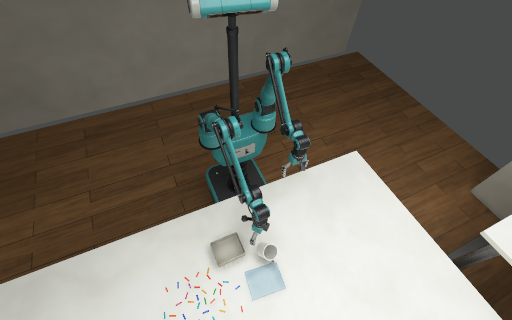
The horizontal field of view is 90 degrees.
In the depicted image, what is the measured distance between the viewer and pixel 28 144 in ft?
8.84

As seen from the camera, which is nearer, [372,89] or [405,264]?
[405,264]

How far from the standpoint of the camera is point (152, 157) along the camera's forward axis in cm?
266.1

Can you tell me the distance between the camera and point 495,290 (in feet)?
6.66

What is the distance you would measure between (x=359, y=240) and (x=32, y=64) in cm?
316.4

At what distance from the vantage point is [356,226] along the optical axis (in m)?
1.53

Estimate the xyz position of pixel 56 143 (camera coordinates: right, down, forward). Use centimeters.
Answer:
(-211.0, -17.4, 271.7)

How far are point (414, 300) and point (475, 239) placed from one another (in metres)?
1.42

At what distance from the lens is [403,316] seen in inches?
49.76

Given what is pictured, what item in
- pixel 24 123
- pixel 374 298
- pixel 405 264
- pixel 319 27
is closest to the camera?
pixel 374 298

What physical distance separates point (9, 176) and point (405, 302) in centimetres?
337.0

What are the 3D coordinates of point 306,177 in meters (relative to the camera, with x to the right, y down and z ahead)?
(0.340, 0.118, 1.729)

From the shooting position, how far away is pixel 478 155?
9.393 feet

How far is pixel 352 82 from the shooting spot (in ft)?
11.70

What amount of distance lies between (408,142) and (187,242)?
2684 mm

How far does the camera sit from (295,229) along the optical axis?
59.36 inches

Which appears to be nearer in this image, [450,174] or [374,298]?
[374,298]

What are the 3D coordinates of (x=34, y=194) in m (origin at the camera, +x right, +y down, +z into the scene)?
(-2.031, 0.316, 2.356)

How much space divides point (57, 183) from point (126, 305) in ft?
5.89

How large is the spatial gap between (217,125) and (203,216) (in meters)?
0.67

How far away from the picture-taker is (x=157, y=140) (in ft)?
9.19

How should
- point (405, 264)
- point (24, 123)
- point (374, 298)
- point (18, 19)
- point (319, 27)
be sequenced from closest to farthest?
point (374, 298) → point (405, 264) → point (18, 19) → point (24, 123) → point (319, 27)

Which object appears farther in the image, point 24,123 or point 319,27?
point 319,27
